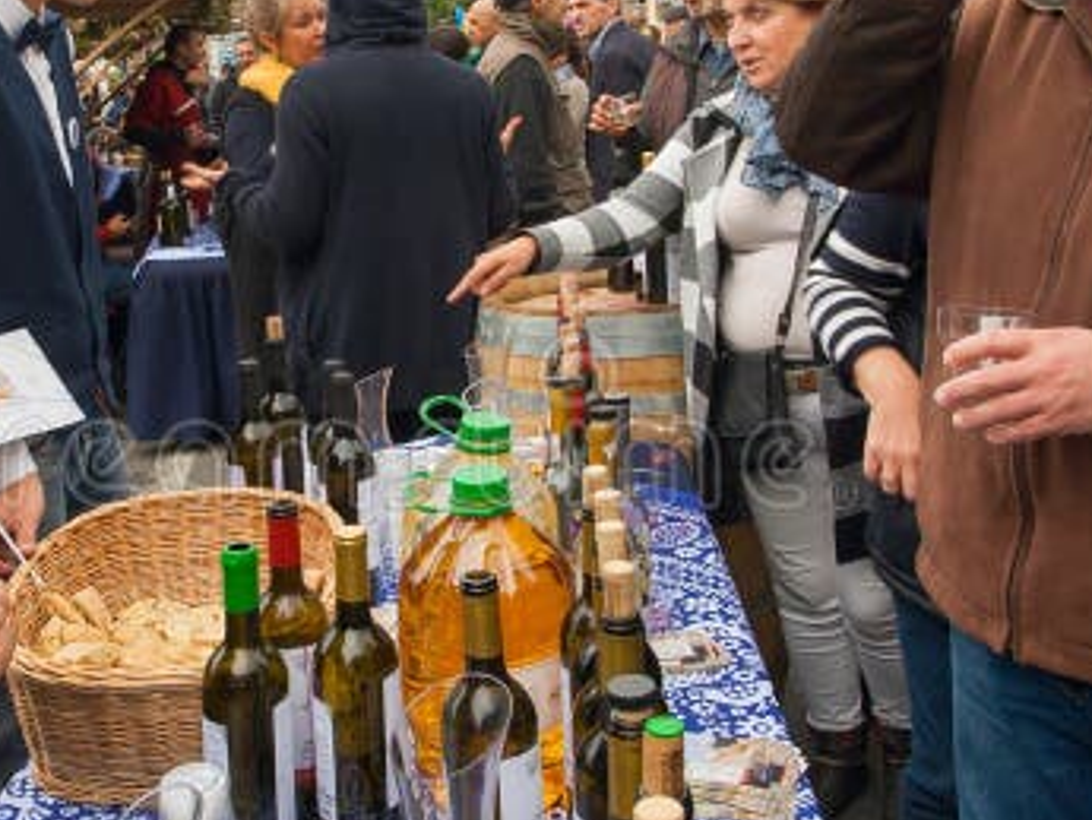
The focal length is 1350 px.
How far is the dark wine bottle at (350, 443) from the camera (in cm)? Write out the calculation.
Endpoints: (351, 371), (343, 525)
Real size ≈ 29.4 cm
Size in the image = √((351 - 343)² + (525 - 371)²) = 154 px
Depth = focal length × real size / size in the image = 1350 × 29.4 / 154 = 257.7 cm
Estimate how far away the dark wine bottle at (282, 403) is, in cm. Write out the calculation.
Endpoints: (279, 315), (291, 493)
Real size ≈ 36.0 cm
Size in the image = √((291 - 279)² + (493 - 315)²) = 178 px
Depth = focal length × real size / size in the image = 1350 × 36.0 / 178 = 273.0 cm
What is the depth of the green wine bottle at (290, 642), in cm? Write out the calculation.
Endpoints: (300, 503), (298, 819)
Real size ≈ 38.5 cm
Size in the image = √((300 - 298)² + (819 - 503)²) = 316 px
Depth = focal length × real size / size in the image = 1350 × 38.5 / 316 = 164.5 cm
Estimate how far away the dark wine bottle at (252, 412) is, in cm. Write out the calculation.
Endpoints: (255, 352), (253, 487)
Real size ≈ 28.1 cm
Size in the image = √((255 - 253)² + (487 - 352)²) = 135 px
Depth = focal length × real size / size in the image = 1350 × 28.1 / 135 = 281.0 cm
